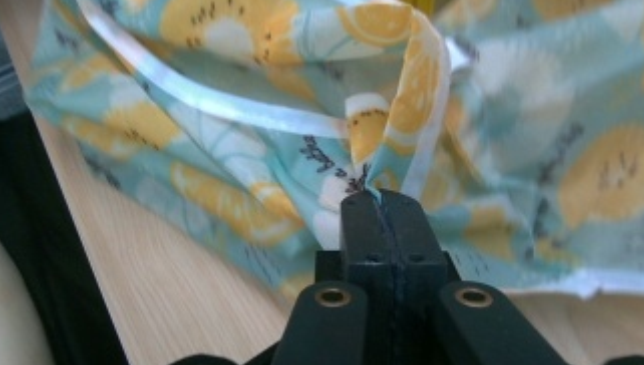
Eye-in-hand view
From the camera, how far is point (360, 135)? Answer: 14.0cm
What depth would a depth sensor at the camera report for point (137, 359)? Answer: 15.2cm
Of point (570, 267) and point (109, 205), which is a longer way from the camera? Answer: Point (109, 205)
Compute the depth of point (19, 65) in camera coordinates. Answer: 23.8cm
